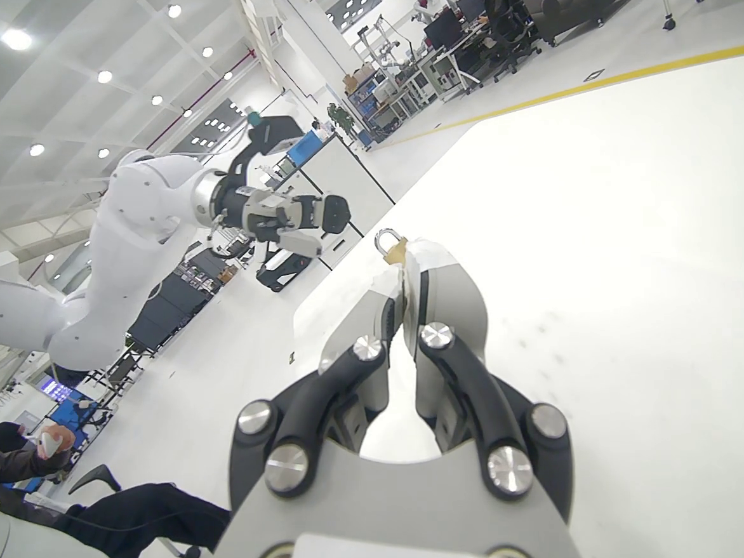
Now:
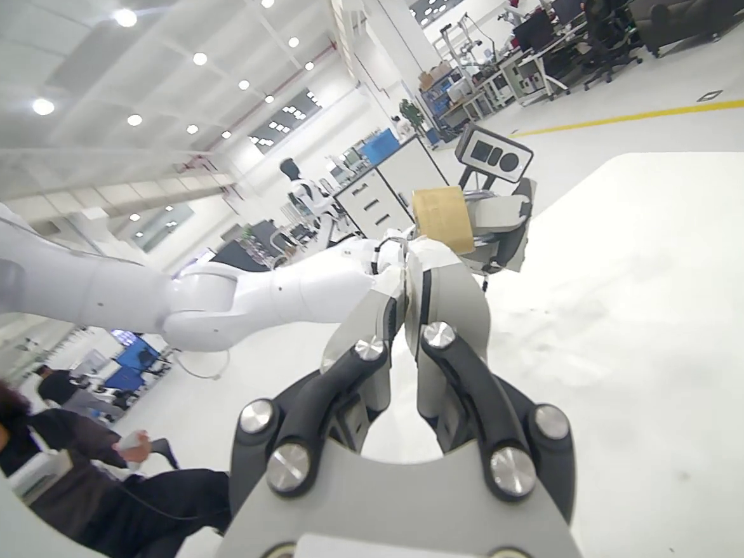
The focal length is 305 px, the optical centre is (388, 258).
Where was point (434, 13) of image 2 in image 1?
[352, 17]
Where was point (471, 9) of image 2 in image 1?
[387, 11]
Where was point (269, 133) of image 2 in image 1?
[192, 150]
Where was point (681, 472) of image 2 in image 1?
hidden
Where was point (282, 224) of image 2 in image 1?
[218, 244]
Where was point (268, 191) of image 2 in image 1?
hidden
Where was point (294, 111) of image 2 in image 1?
[217, 124]
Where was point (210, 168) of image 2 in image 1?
hidden
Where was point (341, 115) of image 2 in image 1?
hidden
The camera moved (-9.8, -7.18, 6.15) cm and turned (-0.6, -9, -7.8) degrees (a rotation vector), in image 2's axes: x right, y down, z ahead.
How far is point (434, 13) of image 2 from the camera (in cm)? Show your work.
In image 1: (352, 17)
Lens distortion: too large to triangulate
Estimated depth: about 561.1 cm
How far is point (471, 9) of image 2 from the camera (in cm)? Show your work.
In image 1: (387, 11)
Lens distortion: too large to triangulate
Estimated depth: about 558.1 cm
